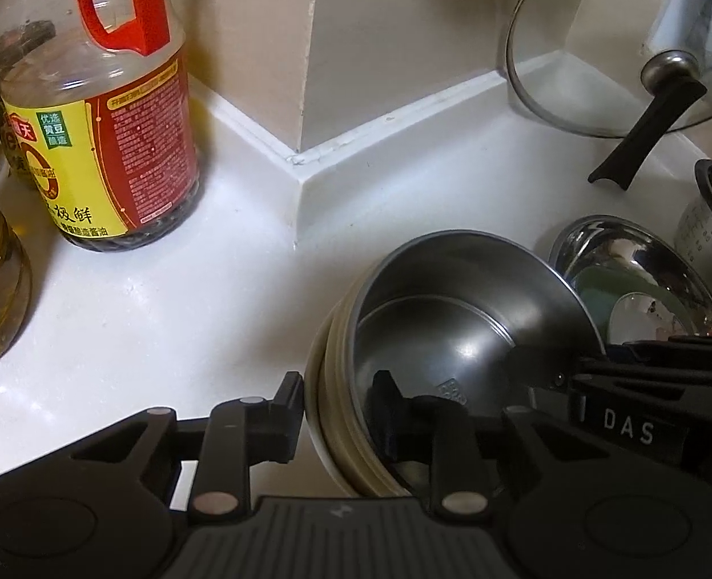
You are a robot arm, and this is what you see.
What's the range from the camera to the white counter @ column 135, row 316?
228 millimeters
The point at column 59, row 193 and the point at column 632, row 211: which of them is farther from the lens?
the point at column 632, row 211
Is it the case that the steel bowl @ column 457, row 333 is closer to the camera than the point at column 487, row 16? Reply YES or NO.
YES
camera to the point at column 293, row 195 distance pls
245 millimeters
Estimate the camera's range to the point at column 131, row 509.
54 millimeters
Check which of the point at column 244, row 130 and the point at column 522, row 45 is farther from the camera.
the point at column 522, row 45
